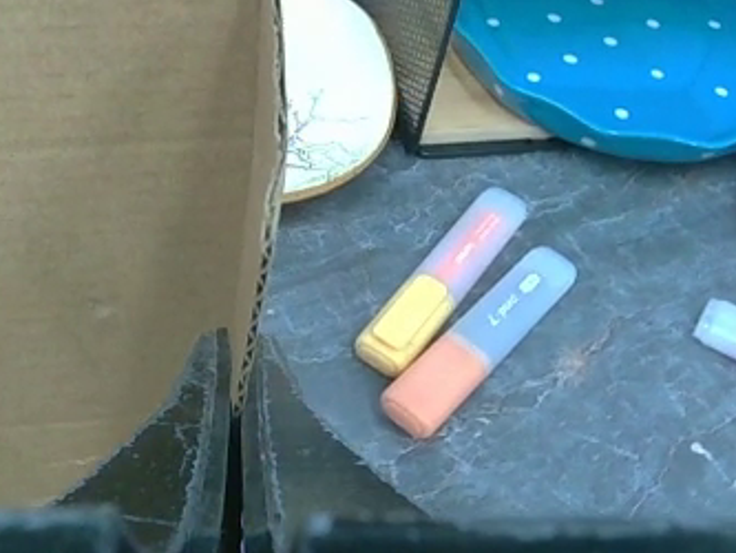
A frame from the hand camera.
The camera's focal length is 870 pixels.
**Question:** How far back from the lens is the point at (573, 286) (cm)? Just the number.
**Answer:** 40.4

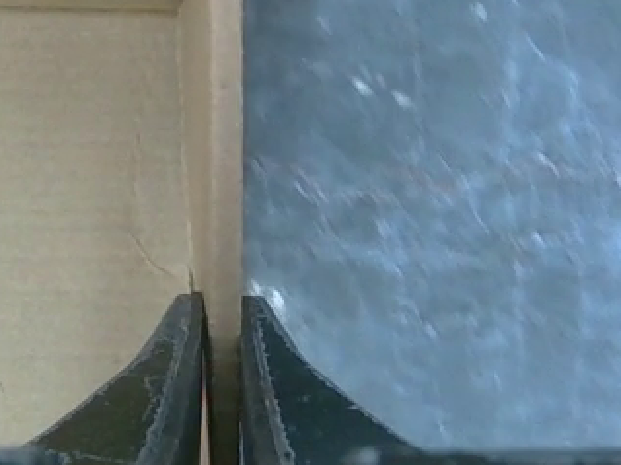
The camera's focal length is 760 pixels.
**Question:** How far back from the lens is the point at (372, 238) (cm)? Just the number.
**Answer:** 18.7

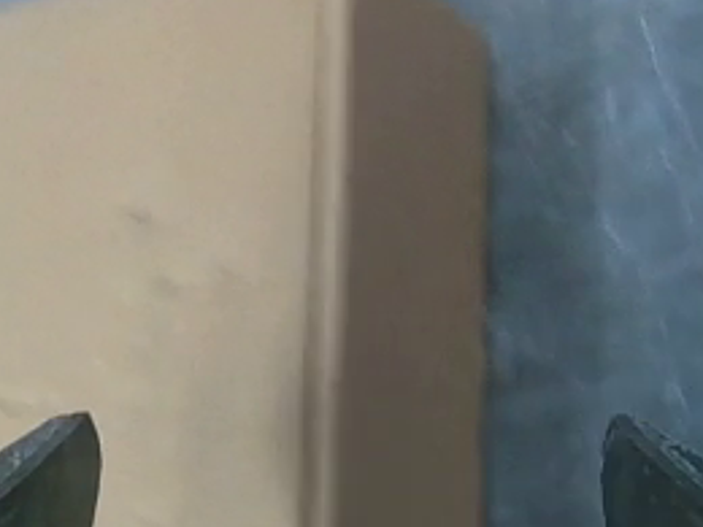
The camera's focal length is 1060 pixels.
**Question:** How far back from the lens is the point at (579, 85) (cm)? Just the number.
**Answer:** 22.3

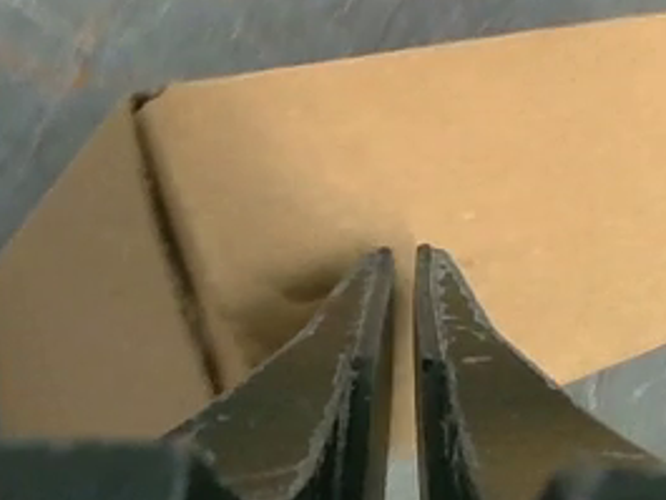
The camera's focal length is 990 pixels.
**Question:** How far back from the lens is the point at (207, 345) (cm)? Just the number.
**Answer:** 14.7

